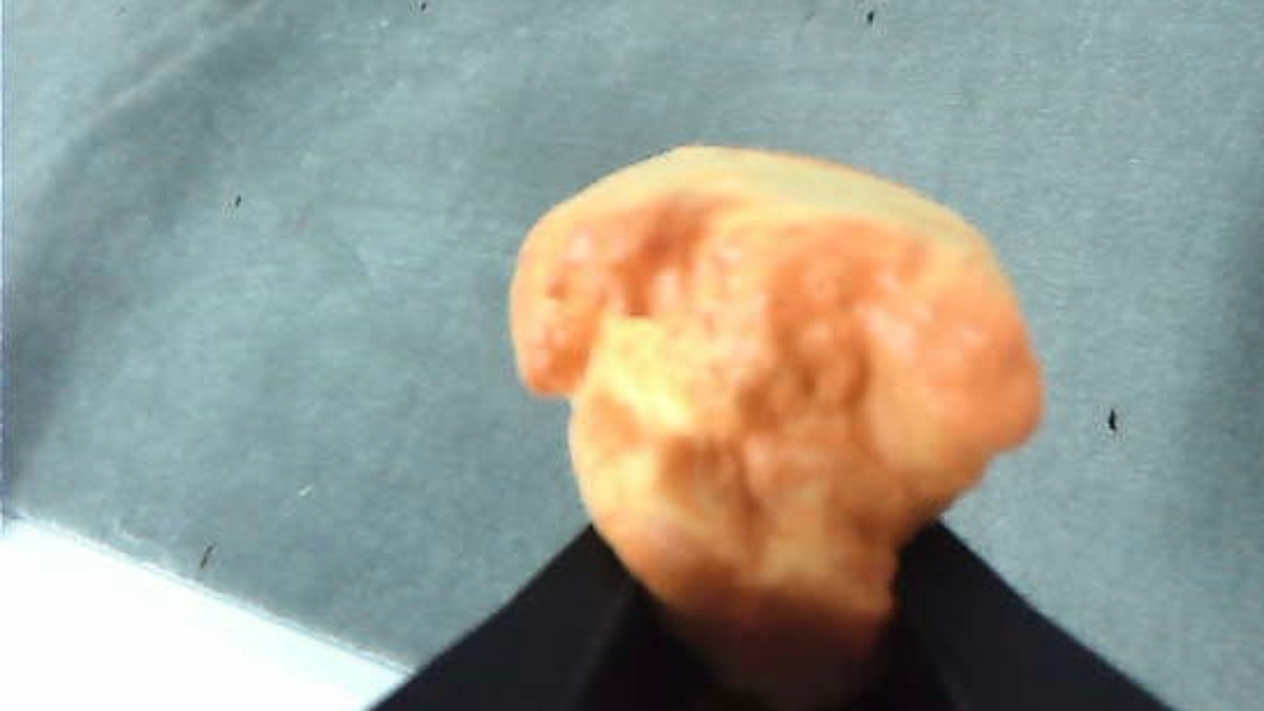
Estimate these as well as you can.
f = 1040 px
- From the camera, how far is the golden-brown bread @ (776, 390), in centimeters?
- Around 8.3 cm.
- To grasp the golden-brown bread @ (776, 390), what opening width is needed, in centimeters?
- Best guess: 4.3 cm.
